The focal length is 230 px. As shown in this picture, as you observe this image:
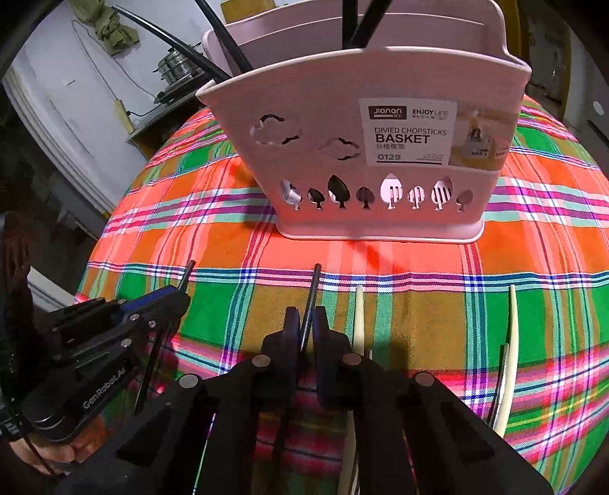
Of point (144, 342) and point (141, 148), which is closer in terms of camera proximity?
point (144, 342)

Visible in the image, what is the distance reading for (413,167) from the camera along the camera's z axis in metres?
0.093

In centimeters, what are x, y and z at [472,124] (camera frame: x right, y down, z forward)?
(6.6, -5.1, 6.2)

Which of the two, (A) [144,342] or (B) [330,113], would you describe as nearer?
(B) [330,113]

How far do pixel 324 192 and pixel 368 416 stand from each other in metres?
0.106

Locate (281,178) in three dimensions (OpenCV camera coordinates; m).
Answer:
(-0.011, -0.041, 0.121)

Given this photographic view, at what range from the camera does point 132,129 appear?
3.089 ft

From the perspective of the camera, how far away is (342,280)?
13.3 centimetres

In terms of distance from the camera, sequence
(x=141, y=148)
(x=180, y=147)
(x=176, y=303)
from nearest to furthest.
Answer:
1. (x=176, y=303)
2. (x=180, y=147)
3. (x=141, y=148)

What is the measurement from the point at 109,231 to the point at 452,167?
41.4cm

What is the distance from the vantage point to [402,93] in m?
0.063

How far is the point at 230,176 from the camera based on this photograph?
21.6cm

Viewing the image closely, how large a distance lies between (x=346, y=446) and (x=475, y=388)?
71 millimetres

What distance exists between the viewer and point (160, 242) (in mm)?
201

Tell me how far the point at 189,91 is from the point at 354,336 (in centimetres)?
130.5

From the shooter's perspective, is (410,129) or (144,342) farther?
(144,342)

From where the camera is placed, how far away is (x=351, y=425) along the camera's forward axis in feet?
0.297

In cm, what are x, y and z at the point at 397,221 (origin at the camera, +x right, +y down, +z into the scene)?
(5.6, -2.0, 12.8)

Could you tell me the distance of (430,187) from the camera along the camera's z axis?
0.100 m

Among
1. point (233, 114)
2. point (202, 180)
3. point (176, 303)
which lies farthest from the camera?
point (202, 180)

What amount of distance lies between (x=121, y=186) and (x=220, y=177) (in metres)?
1.209

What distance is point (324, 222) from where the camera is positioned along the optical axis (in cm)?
14.5

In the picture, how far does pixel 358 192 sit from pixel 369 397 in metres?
0.096
